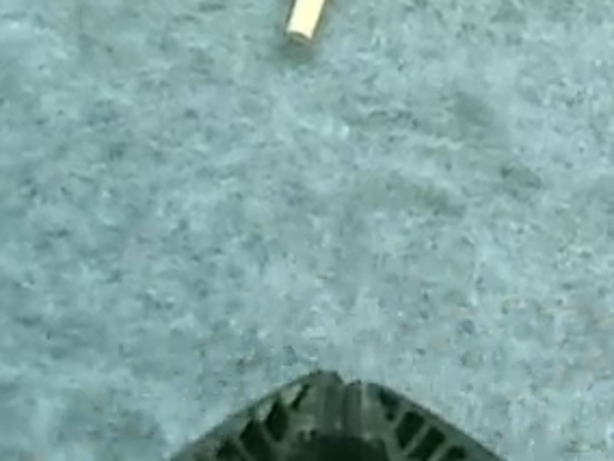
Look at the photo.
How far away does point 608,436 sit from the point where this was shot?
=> Approx. 19.9cm.
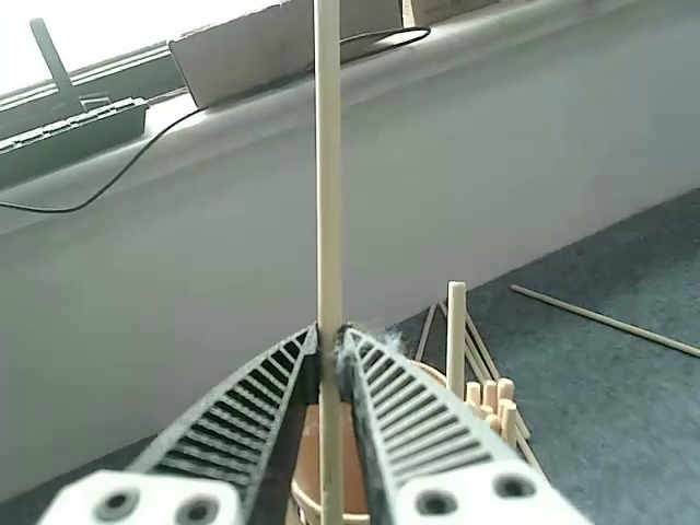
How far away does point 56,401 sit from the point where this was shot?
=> Approx. 48.9cm.
